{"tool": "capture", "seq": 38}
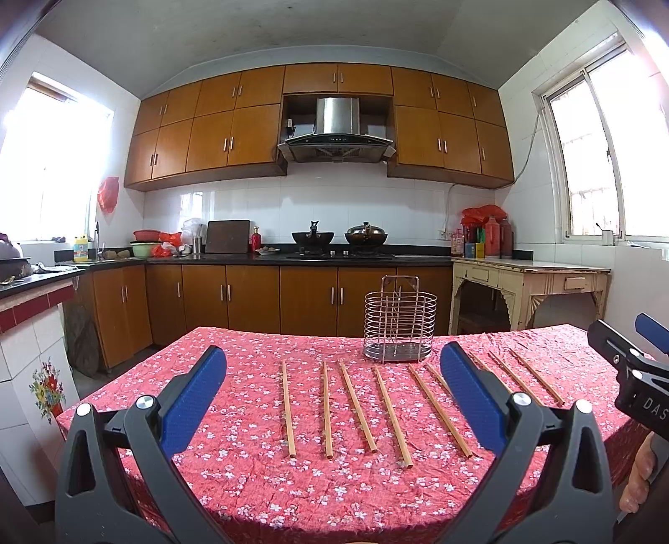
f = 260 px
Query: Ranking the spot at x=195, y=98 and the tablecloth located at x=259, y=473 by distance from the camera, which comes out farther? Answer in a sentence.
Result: I think the spot at x=195, y=98.
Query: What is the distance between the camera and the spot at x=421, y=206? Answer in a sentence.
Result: I'd say 2.13 metres.
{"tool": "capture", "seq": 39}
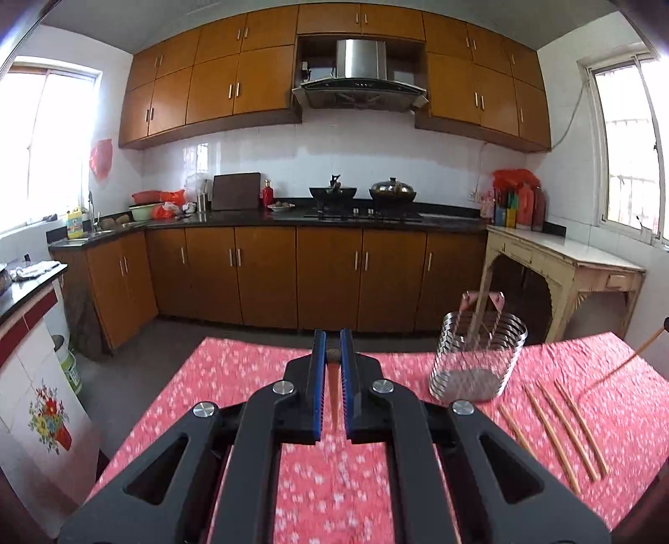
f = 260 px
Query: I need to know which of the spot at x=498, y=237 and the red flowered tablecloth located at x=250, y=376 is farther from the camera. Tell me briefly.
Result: The spot at x=498, y=237, by depth.
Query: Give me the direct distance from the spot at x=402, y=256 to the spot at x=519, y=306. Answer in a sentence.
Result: The distance is about 0.72 metres.
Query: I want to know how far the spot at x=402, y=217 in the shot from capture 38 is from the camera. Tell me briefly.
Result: Approximately 2.14 metres.
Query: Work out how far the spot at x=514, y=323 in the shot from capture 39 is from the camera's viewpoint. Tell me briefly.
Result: Close to 0.33 metres.
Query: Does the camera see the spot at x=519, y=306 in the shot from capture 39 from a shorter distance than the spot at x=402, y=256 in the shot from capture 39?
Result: Yes
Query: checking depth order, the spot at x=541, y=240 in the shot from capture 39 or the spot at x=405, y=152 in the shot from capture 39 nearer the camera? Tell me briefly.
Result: Closer: the spot at x=541, y=240 in the shot from capture 39
